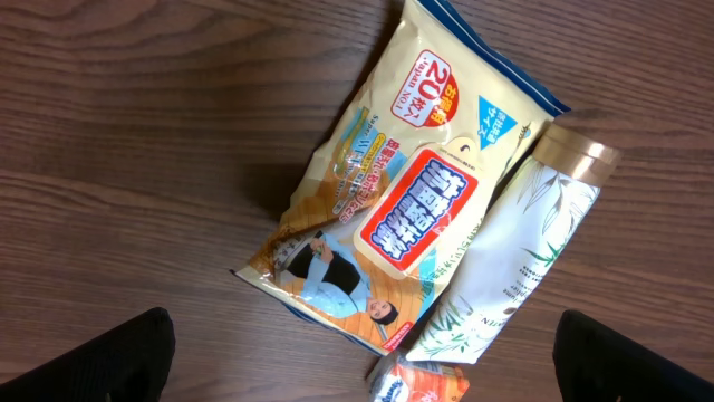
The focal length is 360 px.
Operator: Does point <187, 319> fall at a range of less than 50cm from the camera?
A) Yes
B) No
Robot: A
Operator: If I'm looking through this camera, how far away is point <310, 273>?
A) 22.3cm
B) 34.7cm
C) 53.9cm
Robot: A
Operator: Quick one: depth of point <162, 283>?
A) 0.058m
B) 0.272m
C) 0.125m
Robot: B
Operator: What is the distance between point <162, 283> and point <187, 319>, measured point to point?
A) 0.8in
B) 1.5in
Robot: B
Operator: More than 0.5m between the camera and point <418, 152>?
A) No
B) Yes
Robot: A
